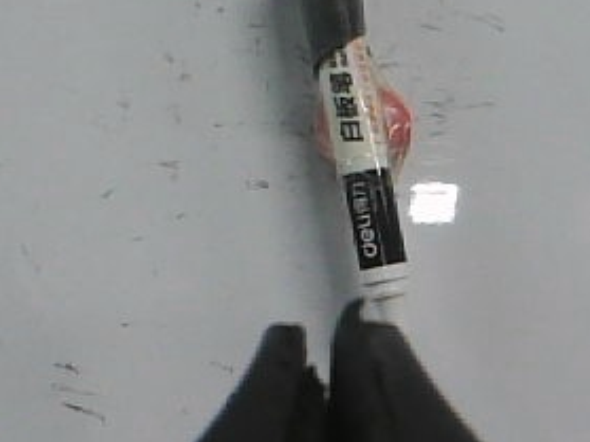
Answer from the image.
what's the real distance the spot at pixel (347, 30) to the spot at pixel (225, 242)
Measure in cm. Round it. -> About 8 centimetres
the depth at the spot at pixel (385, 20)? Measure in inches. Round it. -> About 13 inches
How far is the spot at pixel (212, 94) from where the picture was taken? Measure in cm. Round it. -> About 33 centimetres
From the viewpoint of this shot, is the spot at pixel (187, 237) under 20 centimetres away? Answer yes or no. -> No
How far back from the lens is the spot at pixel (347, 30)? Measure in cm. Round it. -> About 30 centimetres
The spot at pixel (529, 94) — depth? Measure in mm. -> About 324 millimetres
